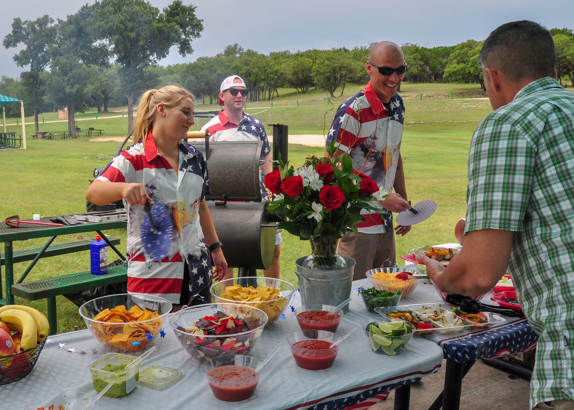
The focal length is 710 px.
<question>Which lies at a shorter distance from the camera: the clear plastic bowl at 203,342 or the paper plate with food at 431,254?</question>
<answer>clear plastic bowl</answer>
<question>What's the camera depth reading for the bowl of salsa at 232,376? (in meters) Leave out the unit.</question>
<answer>1.95</answer>
<question>Tell me if the bouquet of red roses is beyond 3.1 meters from the camera.</question>
<answer>nope</answer>
<question>Which sits closer to the camera, point 372,103 or point 335,191, in this frame?</question>
<answer>point 335,191</answer>
<question>Between the clear plastic bowl at 203,342 and the bowl of salsa at 232,376, what's the distance? (in meters) Leave out the unit.</question>
<answer>0.14</answer>
<question>The bouquet of red roses at 322,201 is how far from the galvanized metal bucket at 325,283? (in meters) Leave out the unit.</question>
<answer>0.32</answer>
<question>Of the galvanized metal bucket and point 557,167, which one is farther from the camera?</question>
<answer>galvanized metal bucket</answer>
